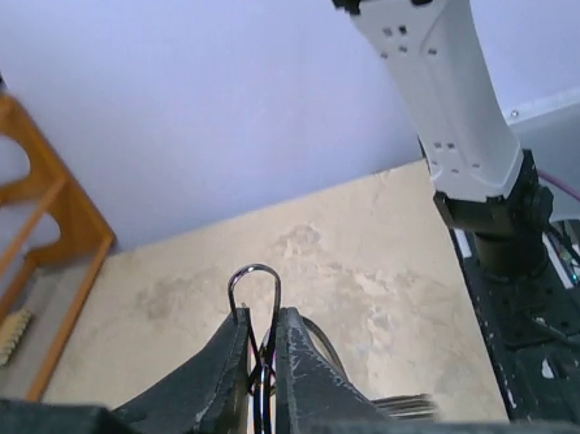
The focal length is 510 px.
Is distance camera to pixel (138, 357) smaller than 20 inches?
[A] Yes
[B] No

B

Say the depth of pixel (431, 134).
[A] 4 inches
[B] 6 inches
[C] 15 inches
[D] 10 inches

C

Could you estimate how far pixel (531, 313) is from the camera?
[A] 4 inches
[B] 8 inches
[C] 18 inches

C

Which has the lower depth value, pixel (476, 85) or pixel (131, 5)?
[A] pixel (131, 5)
[B] pixel (476, 85)

B

Has pixel (48, 63) got more than 10 inches of space between it and the camera?
[A] Yes
[B] No

A

I'd like the distance from the camera to pixel (197, 105).
[A] 30 inches
[B] 19 inches

A

distance pixel (197, 105) and pixel (131, 5)
[A] 28 inches
[B] 3 inches
[C] 6 inches
[D] 13 inches

C

